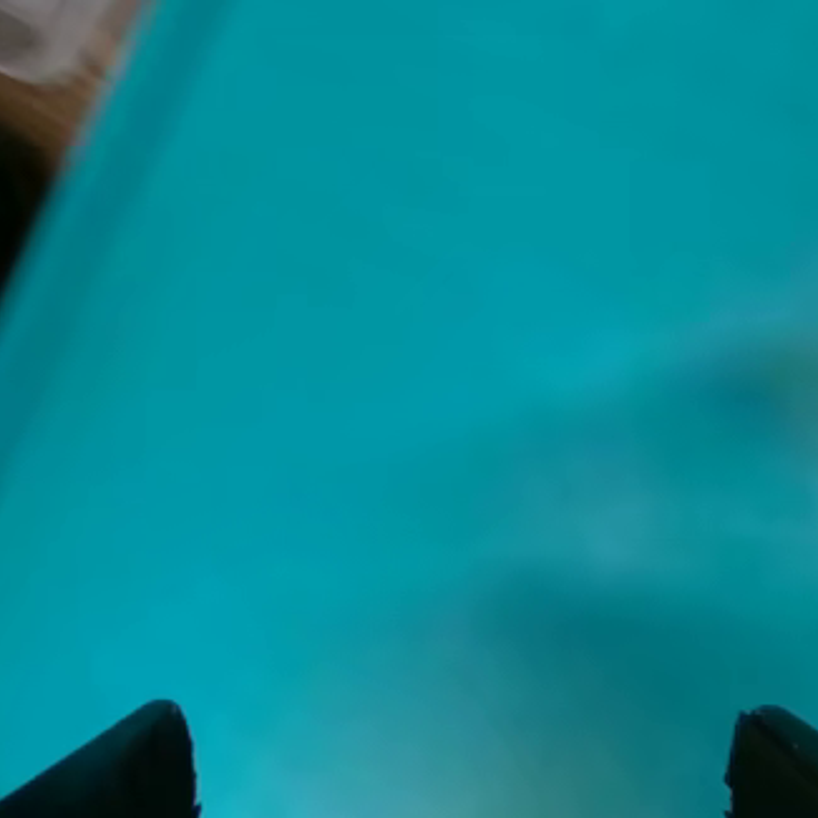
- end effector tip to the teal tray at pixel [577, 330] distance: 13 cm
